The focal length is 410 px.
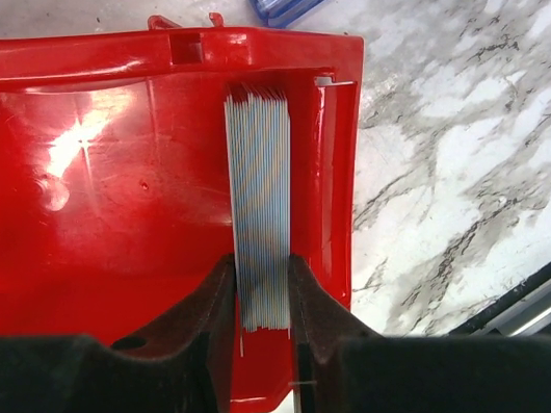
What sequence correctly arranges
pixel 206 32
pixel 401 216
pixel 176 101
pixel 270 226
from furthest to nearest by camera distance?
pixel 401 216 > pixel 176 101 > pixel 270 226 > pixel 206 32

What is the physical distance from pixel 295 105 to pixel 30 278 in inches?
5.63

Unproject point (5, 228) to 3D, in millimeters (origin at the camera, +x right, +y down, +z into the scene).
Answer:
(-118, 10, 179)

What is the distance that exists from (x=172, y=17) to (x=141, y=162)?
61 millimetres

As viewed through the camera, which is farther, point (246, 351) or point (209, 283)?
point (246, 351)

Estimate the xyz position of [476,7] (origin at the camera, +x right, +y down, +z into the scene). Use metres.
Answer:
(0.086, -0.085, 0.172)

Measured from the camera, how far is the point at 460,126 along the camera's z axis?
0.624ft

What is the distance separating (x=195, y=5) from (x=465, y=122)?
0.130m

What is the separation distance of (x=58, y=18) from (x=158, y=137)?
0.193 ft

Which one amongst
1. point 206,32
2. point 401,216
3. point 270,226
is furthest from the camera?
point 401,216

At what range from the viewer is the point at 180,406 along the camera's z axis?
0.206ft

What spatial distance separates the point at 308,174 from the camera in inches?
6.09

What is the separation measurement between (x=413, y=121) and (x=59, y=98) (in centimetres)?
15.3

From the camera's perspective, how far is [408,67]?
17.9cm

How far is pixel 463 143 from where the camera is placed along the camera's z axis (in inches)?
7.61

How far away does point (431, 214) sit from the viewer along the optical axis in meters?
0.205

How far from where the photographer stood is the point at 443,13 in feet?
0.564

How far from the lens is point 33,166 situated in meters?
0.175

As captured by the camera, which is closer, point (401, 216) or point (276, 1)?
point (276, 1)

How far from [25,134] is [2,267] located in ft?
0.197

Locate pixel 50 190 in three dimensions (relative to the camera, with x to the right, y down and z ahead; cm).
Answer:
(-9.9, -0.7, 18.0)

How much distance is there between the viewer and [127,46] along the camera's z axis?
0.102 metres

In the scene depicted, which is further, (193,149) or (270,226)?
(193,149)
